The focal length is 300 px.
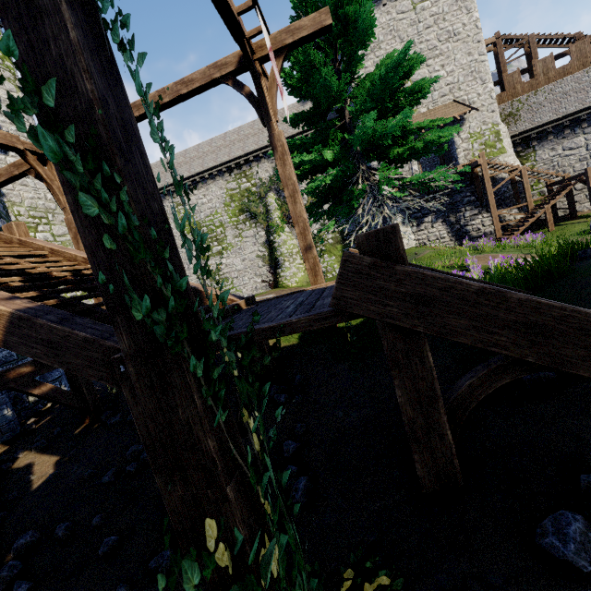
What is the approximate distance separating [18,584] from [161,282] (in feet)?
17.5

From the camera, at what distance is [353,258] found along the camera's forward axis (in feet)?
8.37

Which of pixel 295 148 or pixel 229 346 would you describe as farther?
pixel 295 148

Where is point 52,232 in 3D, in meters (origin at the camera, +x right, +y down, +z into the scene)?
(-12.17, -3.16, 14.78)

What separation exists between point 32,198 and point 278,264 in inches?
734

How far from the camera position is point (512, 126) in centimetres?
2350

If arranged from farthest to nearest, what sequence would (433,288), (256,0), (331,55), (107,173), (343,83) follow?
(331,55), (343,83), (256,0), (433,288), (107,173)

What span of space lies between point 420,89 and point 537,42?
2675 cm

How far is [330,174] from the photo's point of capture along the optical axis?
25.8 feet

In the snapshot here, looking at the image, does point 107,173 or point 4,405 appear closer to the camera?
point 107,173

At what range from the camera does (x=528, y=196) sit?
20766 mm

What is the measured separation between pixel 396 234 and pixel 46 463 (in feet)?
28.4

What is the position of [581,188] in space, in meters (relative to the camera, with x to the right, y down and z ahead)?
(22.22, -8.29, 22.97)

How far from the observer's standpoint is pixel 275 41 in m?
6.36

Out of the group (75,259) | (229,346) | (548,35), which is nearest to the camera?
(229,346)

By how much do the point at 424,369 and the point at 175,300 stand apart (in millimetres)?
2235

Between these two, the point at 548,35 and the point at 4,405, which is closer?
the point at 4,405

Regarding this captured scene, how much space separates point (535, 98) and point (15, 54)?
3234cm

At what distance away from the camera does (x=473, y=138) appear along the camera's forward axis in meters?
22.5

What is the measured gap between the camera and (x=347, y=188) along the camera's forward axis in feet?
30.4

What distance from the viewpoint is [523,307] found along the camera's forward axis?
7.73ft

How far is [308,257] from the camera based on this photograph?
7.00 m

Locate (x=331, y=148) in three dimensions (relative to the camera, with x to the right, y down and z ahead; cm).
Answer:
(106, -441, 884)
